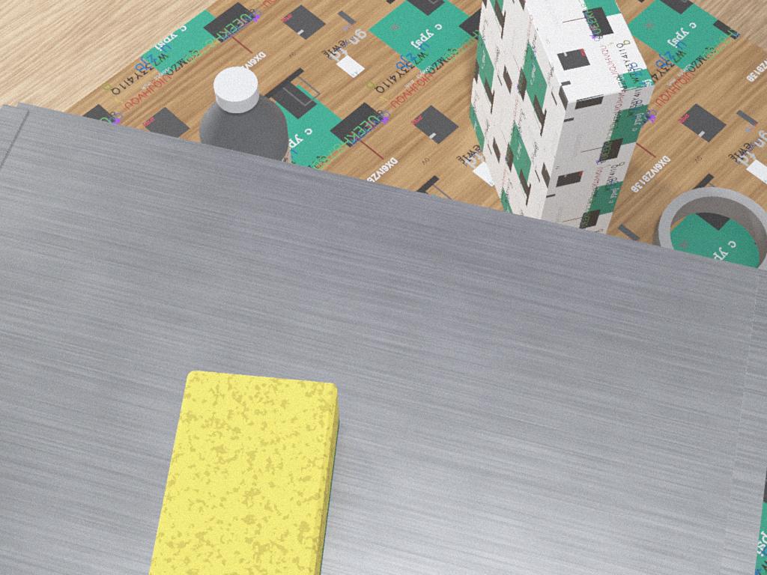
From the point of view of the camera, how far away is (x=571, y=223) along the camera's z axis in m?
0.866

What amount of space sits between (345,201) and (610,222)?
1.429 ft

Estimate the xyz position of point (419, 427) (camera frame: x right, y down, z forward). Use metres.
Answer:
(0.016, 0.060, 0.504)

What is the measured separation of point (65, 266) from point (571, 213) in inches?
16.71

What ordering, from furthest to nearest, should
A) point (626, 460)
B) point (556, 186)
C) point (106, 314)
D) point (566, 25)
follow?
point (556, 186)
point (566, 25)
point (106, 314)
point (626, 460)

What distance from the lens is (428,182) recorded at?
0.962 m

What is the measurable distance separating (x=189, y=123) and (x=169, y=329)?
495 mm

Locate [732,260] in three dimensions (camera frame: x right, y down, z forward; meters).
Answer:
(0.278, -0.022, 0.928)

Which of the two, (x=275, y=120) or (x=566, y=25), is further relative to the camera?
(x=275, y=120)

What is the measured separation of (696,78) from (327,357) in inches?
24.26

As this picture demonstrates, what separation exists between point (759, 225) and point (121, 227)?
1.840 feet

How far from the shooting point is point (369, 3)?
3.460 ft

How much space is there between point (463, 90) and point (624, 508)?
1.917 feet

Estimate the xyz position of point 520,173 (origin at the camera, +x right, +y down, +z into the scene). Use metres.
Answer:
(0.103, -0.085, 0.873)

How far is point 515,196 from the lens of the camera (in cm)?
90.3

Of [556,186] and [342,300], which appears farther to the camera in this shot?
[556,186]

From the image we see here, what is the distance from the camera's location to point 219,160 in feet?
1.869

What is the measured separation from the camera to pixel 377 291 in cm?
53.5

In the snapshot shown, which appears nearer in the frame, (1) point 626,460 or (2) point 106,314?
(1) point 626,460

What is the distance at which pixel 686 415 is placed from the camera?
1.663ft

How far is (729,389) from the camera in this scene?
0.513m

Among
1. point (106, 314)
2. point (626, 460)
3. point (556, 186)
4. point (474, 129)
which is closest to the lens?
point (626, 460)

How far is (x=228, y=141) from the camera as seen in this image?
32.31 inches
